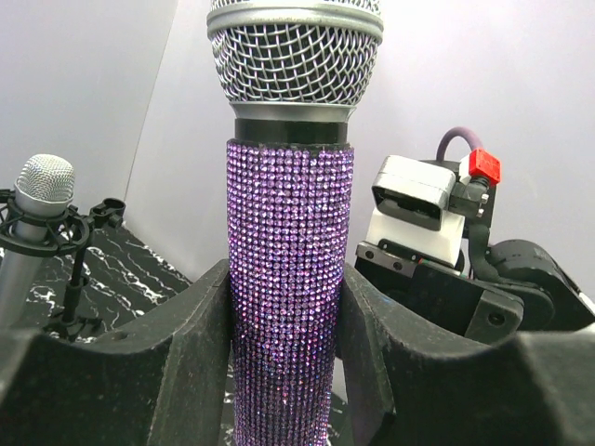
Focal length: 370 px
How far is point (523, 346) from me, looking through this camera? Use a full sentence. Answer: As far as I can tell, point (523, 346) is 3.4 centimetres from the camera.
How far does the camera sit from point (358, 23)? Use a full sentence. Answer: The distance between the camera and point (358, 23) comes out to 9.1 centimetres.
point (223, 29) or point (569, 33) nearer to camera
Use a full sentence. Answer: Between point (223, 29) and point (569, 33), the one that comes first in depth is point (223, 29).
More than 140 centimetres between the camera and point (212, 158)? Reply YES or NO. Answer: NO
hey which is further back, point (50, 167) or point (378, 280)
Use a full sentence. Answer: Of point (50, 167) and point (378, 280), the one farther from the camera is point (50, 167).
